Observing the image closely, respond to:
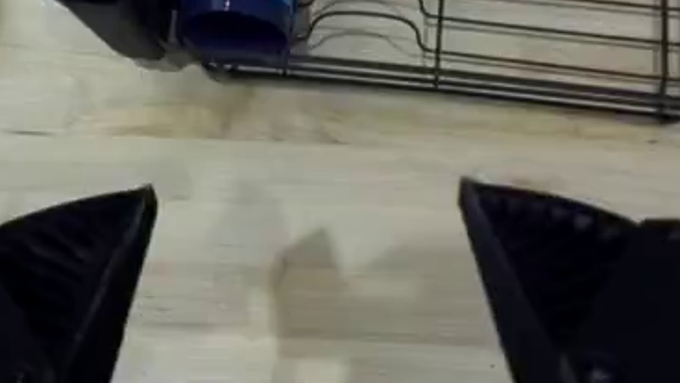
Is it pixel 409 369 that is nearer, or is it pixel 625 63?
pixel 409 369

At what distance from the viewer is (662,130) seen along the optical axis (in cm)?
50.1

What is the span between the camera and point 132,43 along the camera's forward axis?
0.433 metres

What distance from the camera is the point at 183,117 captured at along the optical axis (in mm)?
496

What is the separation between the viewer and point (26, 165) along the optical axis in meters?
0.488

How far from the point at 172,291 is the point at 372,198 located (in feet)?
0.509

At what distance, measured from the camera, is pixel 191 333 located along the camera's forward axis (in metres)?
0.471

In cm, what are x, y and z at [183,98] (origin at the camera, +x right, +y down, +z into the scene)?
(-11.8, -7.0, 49.9)

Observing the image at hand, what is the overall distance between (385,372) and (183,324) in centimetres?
14.1

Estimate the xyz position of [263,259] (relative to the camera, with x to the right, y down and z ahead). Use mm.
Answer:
(-55, 48, 480)

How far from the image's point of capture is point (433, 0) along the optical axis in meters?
0.515

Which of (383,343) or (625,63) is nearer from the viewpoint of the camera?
(383,343)

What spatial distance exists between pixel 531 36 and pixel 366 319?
24.3 cm

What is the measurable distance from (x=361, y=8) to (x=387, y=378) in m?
0.269

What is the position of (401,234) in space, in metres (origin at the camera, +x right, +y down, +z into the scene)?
(0.043, 0.029, 0.485)

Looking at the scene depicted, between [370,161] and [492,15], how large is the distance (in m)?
0.148

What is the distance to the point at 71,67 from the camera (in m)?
0.501

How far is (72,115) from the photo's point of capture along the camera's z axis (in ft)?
1.624

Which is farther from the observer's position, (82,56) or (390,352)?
(82,56)

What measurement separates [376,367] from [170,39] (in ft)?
0.919

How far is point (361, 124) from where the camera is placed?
498 millimetres
